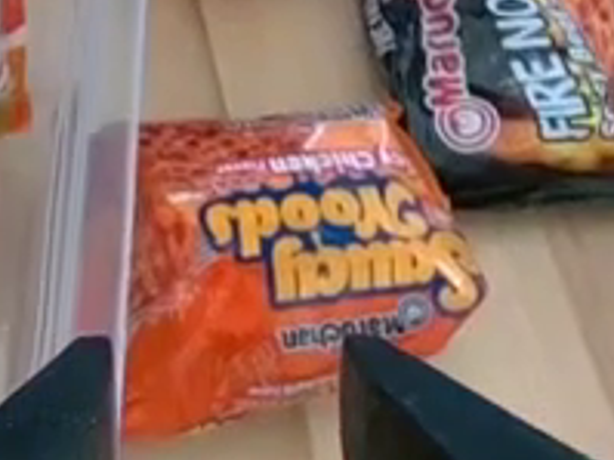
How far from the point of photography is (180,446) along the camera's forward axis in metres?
0.328

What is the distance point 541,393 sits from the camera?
371 millimetres

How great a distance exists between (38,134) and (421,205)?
0.143 meters

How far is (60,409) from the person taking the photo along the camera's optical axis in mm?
83

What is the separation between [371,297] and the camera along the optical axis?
12.35 inches

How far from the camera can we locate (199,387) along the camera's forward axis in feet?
0.977

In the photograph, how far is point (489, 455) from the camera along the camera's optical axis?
8.0cm

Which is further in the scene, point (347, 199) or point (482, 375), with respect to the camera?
point (482, 375)

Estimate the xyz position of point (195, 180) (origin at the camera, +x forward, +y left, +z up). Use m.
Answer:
(0.322, 0.037, 0.016)

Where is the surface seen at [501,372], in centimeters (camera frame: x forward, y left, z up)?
(37.1, -6.6, -5.0)

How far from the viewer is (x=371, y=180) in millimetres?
338

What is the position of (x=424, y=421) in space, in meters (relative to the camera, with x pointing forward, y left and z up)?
(0.087, -0.009, -0.016)

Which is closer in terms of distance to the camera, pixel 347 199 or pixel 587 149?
pixel 347 199

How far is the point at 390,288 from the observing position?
316 millimetres

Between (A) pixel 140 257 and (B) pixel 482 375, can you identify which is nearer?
(A) pixel 140 257

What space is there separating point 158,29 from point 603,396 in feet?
0.714

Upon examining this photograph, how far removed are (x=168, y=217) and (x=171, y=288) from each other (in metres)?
0.025

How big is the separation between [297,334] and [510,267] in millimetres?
118

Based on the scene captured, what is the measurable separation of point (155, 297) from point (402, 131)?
5.38 inches

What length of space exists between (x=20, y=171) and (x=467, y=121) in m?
0.165

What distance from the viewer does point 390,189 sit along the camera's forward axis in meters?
0.338
